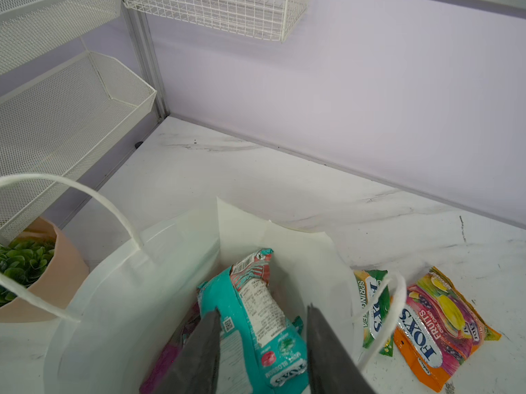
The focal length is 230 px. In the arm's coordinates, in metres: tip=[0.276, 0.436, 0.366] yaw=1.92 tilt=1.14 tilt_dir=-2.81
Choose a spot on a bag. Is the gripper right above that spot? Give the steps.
Bag: pixel (133, 300)
Where the gripper would land: (256, 361)
Offset right in the image: about -0.124 m
Offset up in the image: about 0.043 m
Image right, in the arm's axes = (cos(yaw), sin(yaw)) = (cos(1.92), sin(1.92)) = (-0.342, 0.940)
Image up, in the arm's axes = (-sin(yaw), cos(yaw)) = (-0.940, -0.342)
Move = offset right * image right + offset up * image up = -0.124 * (-0.342, 0.940) + 0.043 * (-0.940, -0.342) = (0.002, -0.131) m
Target = tip + move = (0.276, 0.436) + (0.002, -0.131) = (0.278, 0.305) m
Distance to move = sqrt(0.002^2 + (-0.131)^2) = 0.131 m
Lined up (within 0.02 m)? 0.131 >= 0.02, so no
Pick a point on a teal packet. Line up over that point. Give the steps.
Teal packet: pixel (263, 358)
Where the gripper would land: (256, 361)
Offset right in the image: about 0.007 m
Offset up in the image: about 0.002 m
Image right, in the arm's axes = (cos(yaw), sin(yaw)) = (cos(1.92), sin(1.92)) = (-0.342, 0.940)
Image up, in the arm's axes = (-sin(yaw), cos(yaw)) = (-0.940, -0.342)
Move = offset right * image right + offset up * image up = 0.007 * (-0.342, 0.940) + 0.002 * (-0.940, -0.342) = (-0.004, 0.006) m
Target = tip + move = (0.276, 0.436) + (-0.004, 0.006) = (0.272, 0.442) m
Distance to move = sqrt((-0.004)^2 + 0.006^2) = 0.007 m
Already lined up (within 0.02 m)? 0.007 < 0.02, so yes
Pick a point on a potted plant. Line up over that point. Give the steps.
Potted plant: pixel (42, 261)
Where the gripper would land: (256, 361)
Offset right in the image: about -0.315 m
Offset up in the image: about 0.113 m
Image right, in the arm's axes = (cos(yaw), sin(yaw)) = (cos(1.92), sin(1.92)) = (-0.342, 0.940)
Image up, in the arm's axes = (-sin(yaw), cos(yaw)) = (-0.940, -0.342)
Move = offset right * image right + offset up * image up = -0.315 * (-0.342, 0.940) + 0.113 * (-0.940, -0.342) = (0.002, -0.335) m
Target = tip + move = (0.276, 0.436) + (0.002, -0.335) = (0.278, 0.101) m
Distance to move = sqrt(0.002^2 + (-0.335)^2) = 0.335 m
Already lined up (within 0.02 m)? 0.335 >= 0.02, so no
